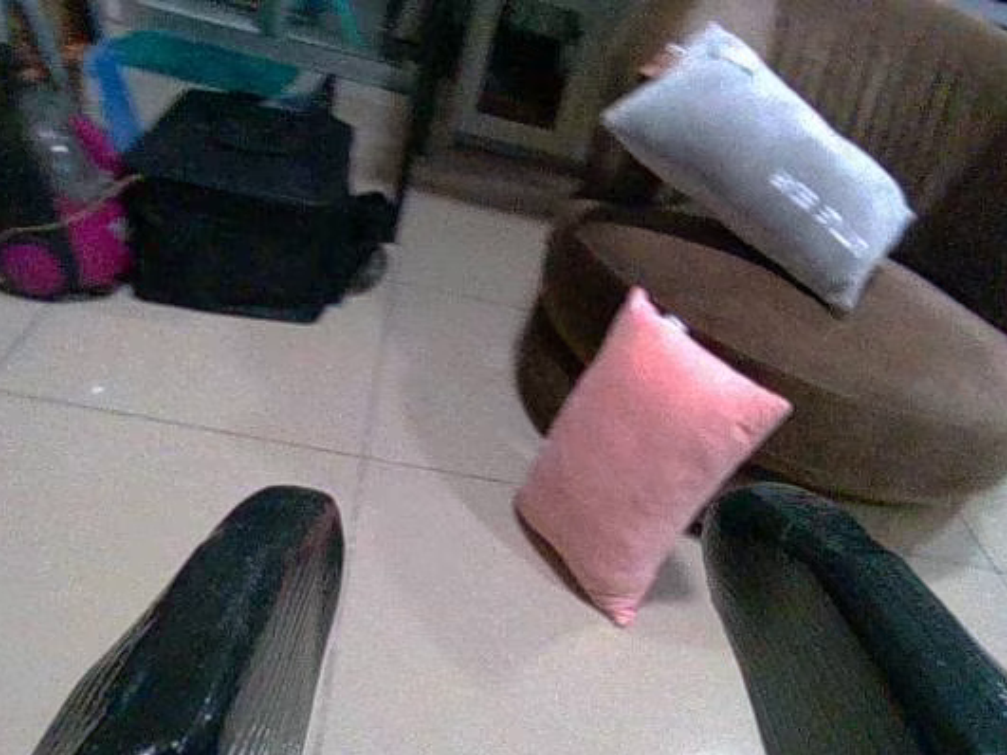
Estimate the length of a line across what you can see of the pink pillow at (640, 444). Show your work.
Real size ≈ 32.8 cm
Edges: (558, 553), (709, 353)
Apparent size = √((709 - 558)² + (553 - 353)²) = 251 px
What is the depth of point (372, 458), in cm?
117.1
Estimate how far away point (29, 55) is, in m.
1.24
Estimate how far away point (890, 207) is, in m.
0.99
